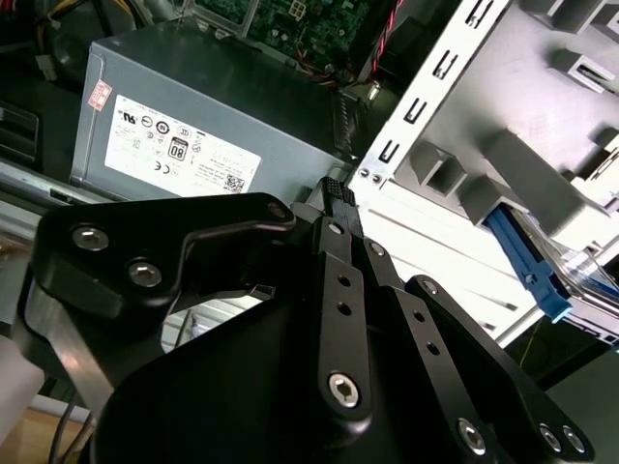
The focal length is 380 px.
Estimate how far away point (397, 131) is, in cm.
17.8
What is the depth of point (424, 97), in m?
0.168
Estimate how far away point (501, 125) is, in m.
0.342
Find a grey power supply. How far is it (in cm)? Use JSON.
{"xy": [190, 113], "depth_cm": 19.3}
